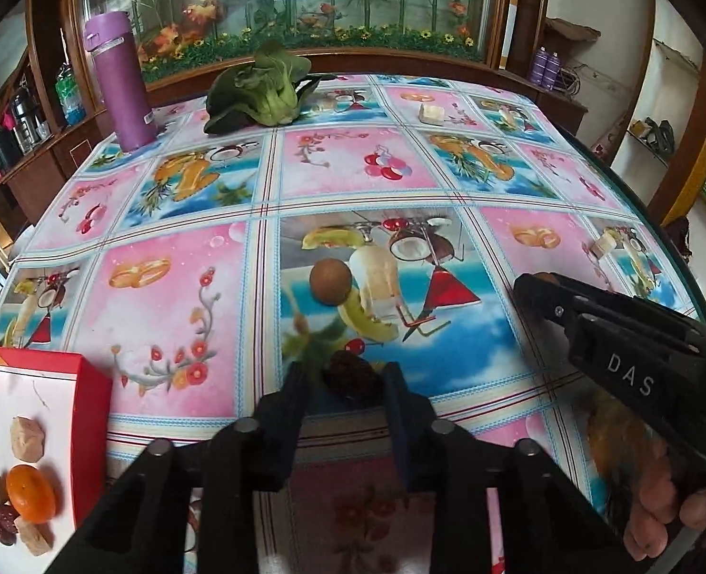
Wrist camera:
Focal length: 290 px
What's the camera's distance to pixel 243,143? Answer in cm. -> That's 26.3 cm.
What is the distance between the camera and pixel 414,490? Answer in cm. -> I'd say 6.5 cm.
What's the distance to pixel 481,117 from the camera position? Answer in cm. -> I'd say 35.4 cm.
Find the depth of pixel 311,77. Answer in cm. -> 28.7 cm.
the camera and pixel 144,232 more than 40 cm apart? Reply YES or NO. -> NO
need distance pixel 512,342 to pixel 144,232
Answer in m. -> approx 0.260 m
